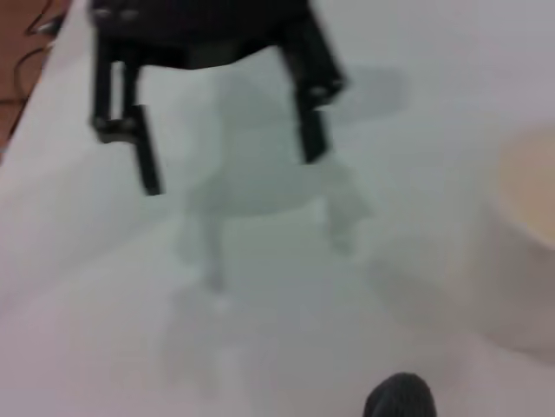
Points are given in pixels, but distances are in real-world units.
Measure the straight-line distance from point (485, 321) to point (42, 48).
174.8 cm
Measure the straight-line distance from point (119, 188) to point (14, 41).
167.1 cm
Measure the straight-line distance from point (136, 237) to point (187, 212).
3.1 cm
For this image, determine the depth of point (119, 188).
31.3 cm
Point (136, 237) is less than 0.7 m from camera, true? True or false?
true
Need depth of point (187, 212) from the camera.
30.2 cm
